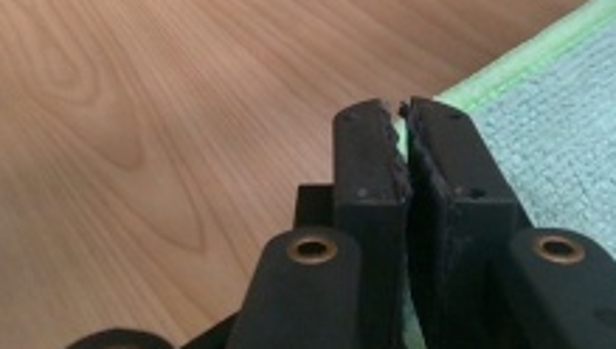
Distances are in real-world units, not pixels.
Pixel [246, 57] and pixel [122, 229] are 76 mm apart.
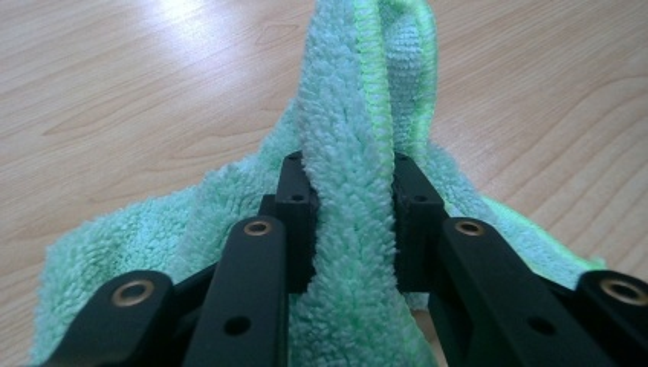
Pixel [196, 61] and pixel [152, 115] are 46 mm apart.
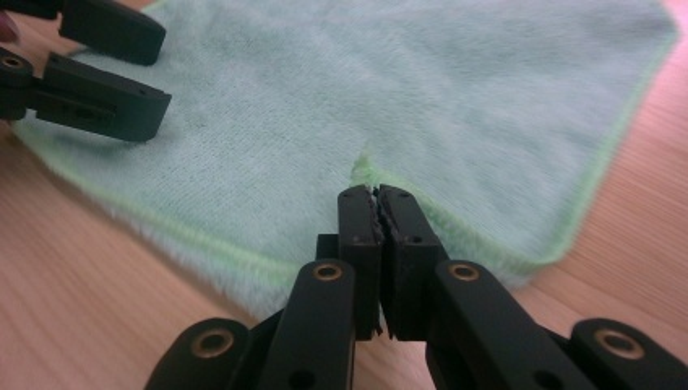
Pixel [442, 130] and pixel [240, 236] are 98 mm apart.
